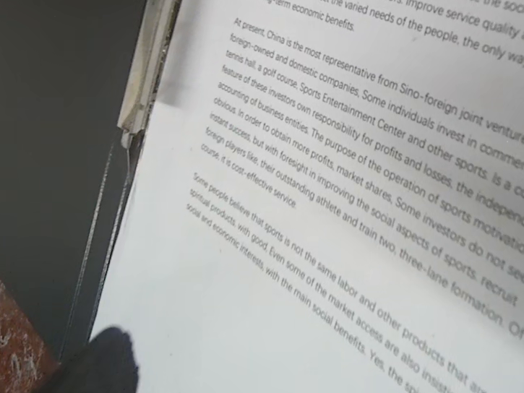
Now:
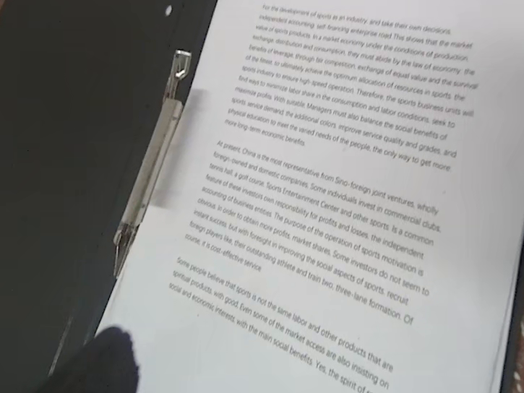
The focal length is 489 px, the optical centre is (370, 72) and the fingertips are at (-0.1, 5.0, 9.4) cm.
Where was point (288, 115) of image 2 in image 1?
out of view
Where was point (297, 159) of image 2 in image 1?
[343, 51]
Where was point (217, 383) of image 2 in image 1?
[244, 344]
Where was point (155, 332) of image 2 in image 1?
[170, 263]
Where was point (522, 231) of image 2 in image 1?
out of view
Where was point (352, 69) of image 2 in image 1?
out of view
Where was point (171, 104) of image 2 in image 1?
out of view
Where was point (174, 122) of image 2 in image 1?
out of view
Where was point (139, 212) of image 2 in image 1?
[139, 114]
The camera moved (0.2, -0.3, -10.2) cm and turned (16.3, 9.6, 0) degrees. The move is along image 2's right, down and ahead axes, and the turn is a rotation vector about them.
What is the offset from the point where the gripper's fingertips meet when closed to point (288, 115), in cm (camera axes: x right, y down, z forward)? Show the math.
In image 1: out of view, so can't triangulate
Estimated depth ≈ 27.5 cm
Right of the camera = (x − centre x) × depth / focal length = (288 − 370) × 27.5 / 489 = -4.6 cm
Down from the camera = (y − centre y) × depth / focal length = (115 − 72) × 27.5 / 489 = 2.4 cm
Offset = (right, down, depth) − fingertips = (-4.6, 2.4, 27.5) − (-0.1, 5.0, 9.4) = (-4.5, -2.6, 18.1) cm
Would the fingertips close on that exact spot? no
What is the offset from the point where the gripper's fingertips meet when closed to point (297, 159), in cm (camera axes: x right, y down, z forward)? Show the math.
In image 1: (343, 51)
Lens distortion: small
With the camera's turn undone = (343, 51) rotated by (-16.3, -9.6, 0) degrees = (257, 194)
Shift in x = 257 − 297 = -40 px
Pixels from centre = 257 − 370 = -113 px
Depth = (focal length × move right − pixels from centre × move ahead) / shift = (489 × 0.2 − (-113) × (-10.2)) / (-40) = (97.8 − 1152.6) / (-40) = -1054.8 / (-40) = 26.4 cm
Right of the camera ≈ -3.9 cm
Down from the camera ≈ 4.3 cm
Offset = (right, down, depth) − fingertips = (-3.9, 4.3, 26.4) − (-0.1, 5.0, 9.4) = (-3.8, -0.7, 17.0) cm
Would the fingertips close on that exact spot? no
